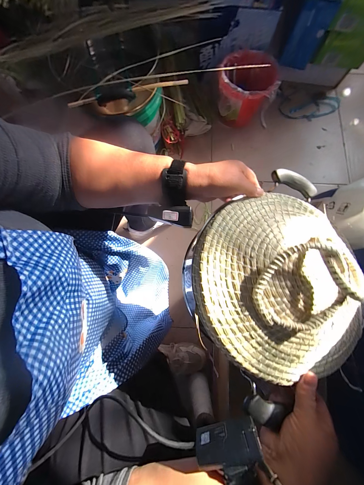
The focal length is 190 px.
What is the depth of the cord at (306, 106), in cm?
91.3
